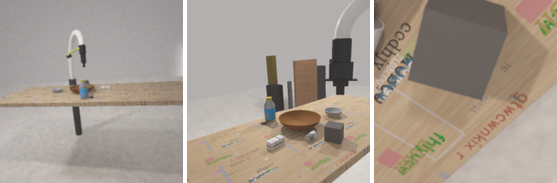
- What's farther from the viewpoint: the point at [379, 9] or the block seen at [458, 42]?
- The point at [379, 9] is further away.
- What's farther from the viewpoint: the point at [502, 21] or the point at [509, 55]?
- The point at [509, 55] is further away.
- What's farther from the viewpoint: the point at [407, 39] or the point at [496, 140]?
- The point at [496, 140] is further away.
